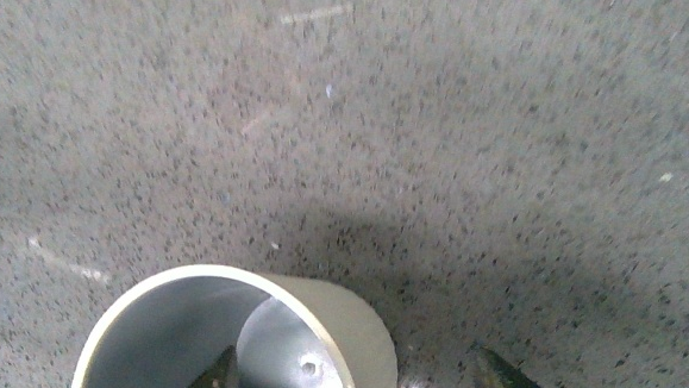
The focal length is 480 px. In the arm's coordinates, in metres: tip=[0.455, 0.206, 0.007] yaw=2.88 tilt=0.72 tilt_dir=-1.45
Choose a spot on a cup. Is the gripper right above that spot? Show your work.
Cup: at (317, 365)
Going straight down, the gripper lands at: (355, 355)
Gap right in the picture ≈ -0.036 m
Gap up in the picture ≈ -0.013 m
Picture right, in the arm's axes = (cos(yaw), sin(yaw)) = (cos(2.88), sin(2.88)) = (-0.966, 0.259)
Picture up, in the arm's axes = (-sin(yaw), cos(yaw)) = (-0.259, -0.966)
Move = gap right × picture right + gap up × picture up = -0.036 × (-0.966, 0.259) + (-0.013) × (-0.259, -0.966) = (0.038, 0.003) m
Target = tip + move = (0.455, 0.206) + (0.038, 0.003) = (0.493, 0.209) m
Length of the move = √(0.038² + 0.003²) = 0.038 m
Lined up (within 0.02 m)? 0.038 ≥ 0.02, so no
